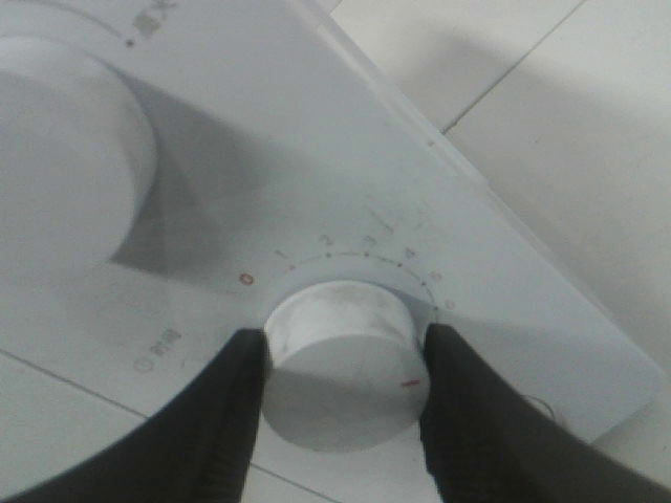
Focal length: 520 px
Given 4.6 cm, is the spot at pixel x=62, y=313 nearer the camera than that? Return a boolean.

False

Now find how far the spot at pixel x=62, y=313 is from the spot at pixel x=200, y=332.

2.9 cm or so.

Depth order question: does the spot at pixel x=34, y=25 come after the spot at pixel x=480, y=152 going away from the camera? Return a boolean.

False

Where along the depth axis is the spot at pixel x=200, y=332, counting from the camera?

It's roughly 11.9 cm from the lens.

